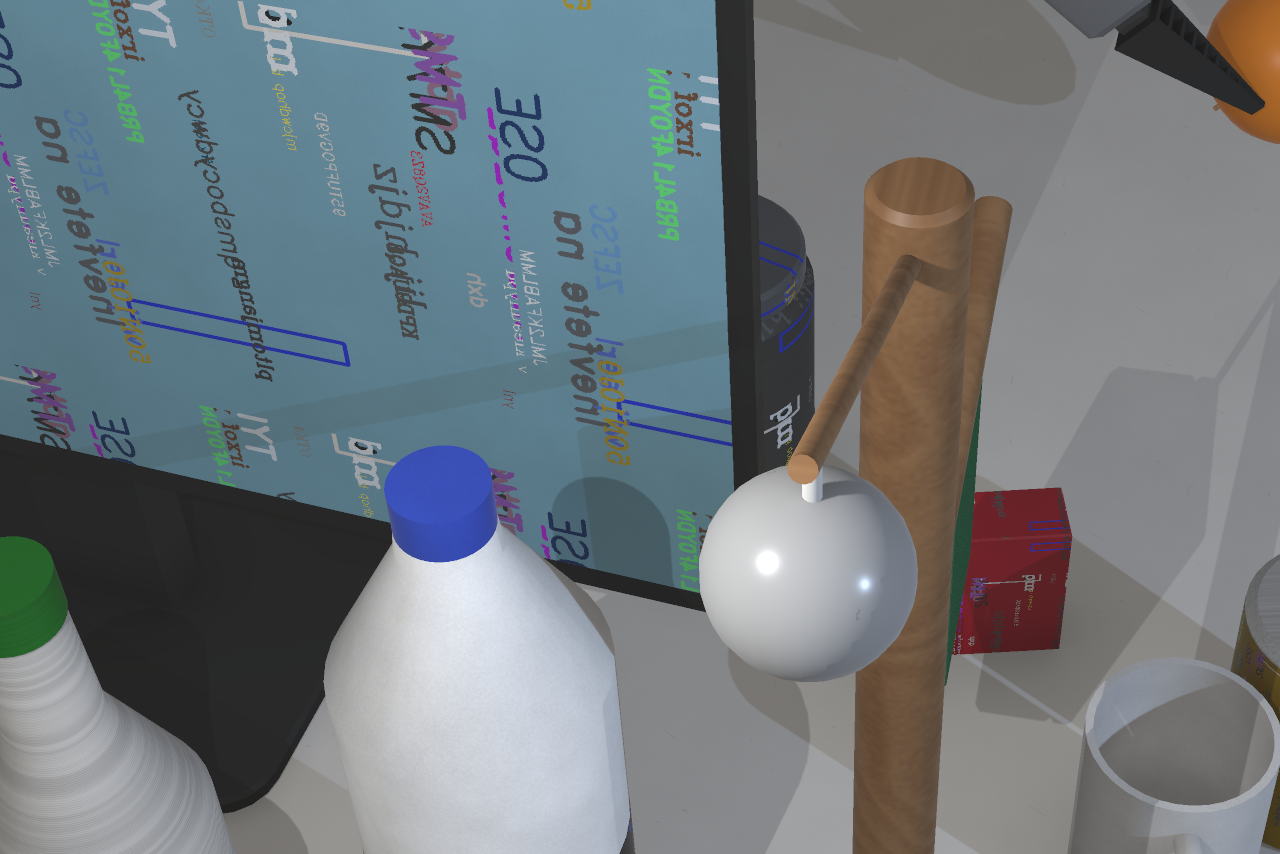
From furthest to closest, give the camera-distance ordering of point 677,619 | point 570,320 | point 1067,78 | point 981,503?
point 1067,78 > point 677,619 > point 981,503 > point 570,320

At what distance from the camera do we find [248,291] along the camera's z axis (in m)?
0.814

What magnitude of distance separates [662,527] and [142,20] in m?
0.258

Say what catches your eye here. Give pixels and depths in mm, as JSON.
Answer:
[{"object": "bottle", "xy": [475, 685], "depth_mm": 638}]

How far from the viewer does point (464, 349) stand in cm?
79.7

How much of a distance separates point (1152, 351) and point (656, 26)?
49.7 centimetres

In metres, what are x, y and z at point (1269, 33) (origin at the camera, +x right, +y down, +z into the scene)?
(0.287, -0.180, 1.027)

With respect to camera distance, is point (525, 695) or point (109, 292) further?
point (109, 292)

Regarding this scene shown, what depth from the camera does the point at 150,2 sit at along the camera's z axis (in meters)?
0.731

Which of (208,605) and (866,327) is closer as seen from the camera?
(866,327)

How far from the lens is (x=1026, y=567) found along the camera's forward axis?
927mm

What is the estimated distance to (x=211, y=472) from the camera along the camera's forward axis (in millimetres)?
899

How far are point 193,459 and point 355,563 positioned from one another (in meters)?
0.133

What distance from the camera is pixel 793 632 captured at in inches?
15.47

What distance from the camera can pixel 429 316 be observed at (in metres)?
0.791

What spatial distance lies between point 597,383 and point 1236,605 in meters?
0.347

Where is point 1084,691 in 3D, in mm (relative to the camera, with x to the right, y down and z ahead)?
(188, 112, 949)

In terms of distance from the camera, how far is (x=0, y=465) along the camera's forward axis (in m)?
1.068
